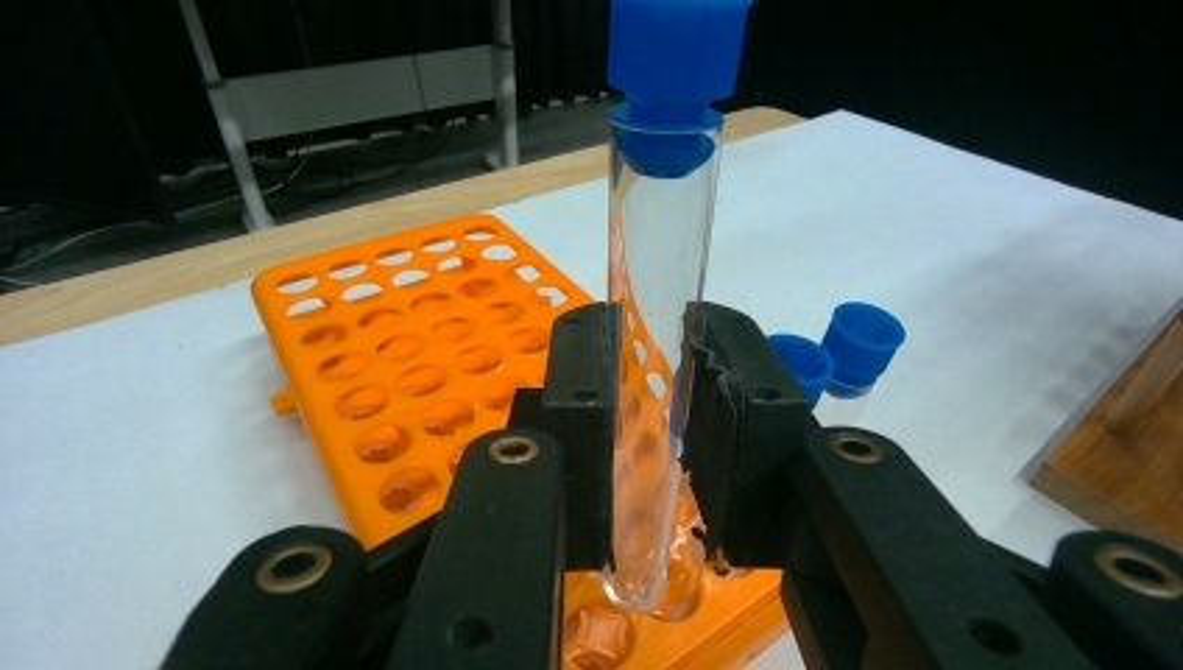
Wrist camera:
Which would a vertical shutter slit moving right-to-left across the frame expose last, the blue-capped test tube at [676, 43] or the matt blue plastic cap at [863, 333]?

the blue-capped test tube

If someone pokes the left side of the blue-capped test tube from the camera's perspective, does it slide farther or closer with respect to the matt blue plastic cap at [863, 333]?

closer

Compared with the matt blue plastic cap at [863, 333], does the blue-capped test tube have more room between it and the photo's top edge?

no

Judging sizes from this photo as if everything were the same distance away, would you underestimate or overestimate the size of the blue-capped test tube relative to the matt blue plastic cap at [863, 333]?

overestimate

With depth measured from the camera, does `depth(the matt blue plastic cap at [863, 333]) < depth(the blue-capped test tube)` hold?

no

